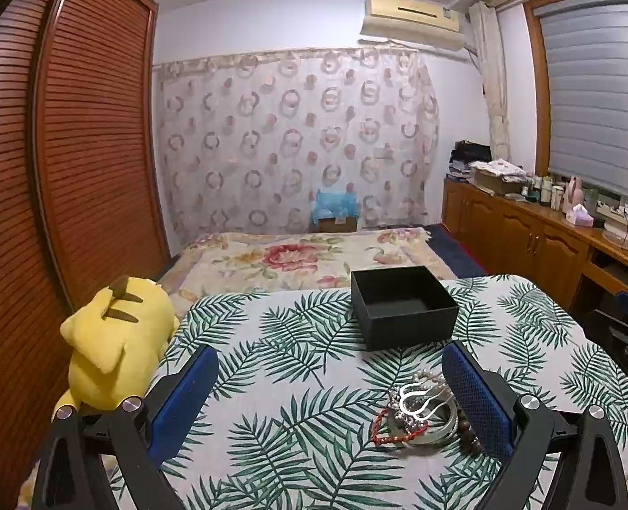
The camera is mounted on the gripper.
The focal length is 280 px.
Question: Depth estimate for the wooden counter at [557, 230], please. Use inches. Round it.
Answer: About 41 inches.

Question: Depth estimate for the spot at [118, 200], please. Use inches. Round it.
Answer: About 35 inches.

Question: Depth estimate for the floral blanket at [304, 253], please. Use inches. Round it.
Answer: About 54 inches.

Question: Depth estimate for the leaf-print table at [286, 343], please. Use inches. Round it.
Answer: About 15 inches.

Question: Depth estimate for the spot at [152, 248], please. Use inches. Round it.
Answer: About 46 inches.

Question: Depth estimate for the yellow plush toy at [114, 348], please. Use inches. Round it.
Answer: About 18 inches.

